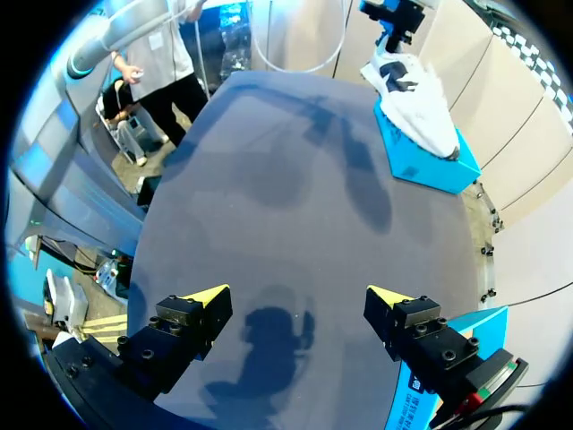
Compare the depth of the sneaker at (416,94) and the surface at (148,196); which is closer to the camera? sneaker at (416,94)
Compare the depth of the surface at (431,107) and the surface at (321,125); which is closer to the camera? surface at (431,107)
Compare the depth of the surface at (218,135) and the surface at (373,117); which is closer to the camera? surface at (218,135)
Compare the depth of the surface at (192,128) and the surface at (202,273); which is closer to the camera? surface at (202,273)
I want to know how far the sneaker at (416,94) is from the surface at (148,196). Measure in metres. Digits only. 1.26
